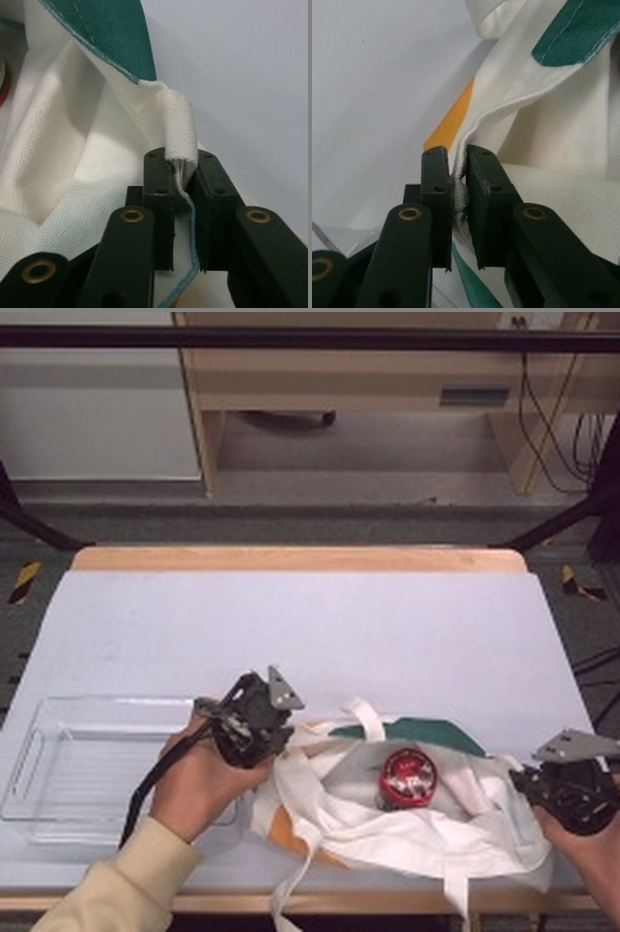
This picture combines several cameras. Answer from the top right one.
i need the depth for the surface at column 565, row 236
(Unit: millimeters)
Looks like 66mm.
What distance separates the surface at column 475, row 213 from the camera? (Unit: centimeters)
Looks like 8.8cm.
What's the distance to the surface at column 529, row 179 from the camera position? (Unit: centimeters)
Roughly 11.2cm from the viewpoint.
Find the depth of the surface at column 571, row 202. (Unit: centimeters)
Estimated at 9.8cm.
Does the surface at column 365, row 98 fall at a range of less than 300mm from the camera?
Yep
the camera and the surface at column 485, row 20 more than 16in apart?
Nope
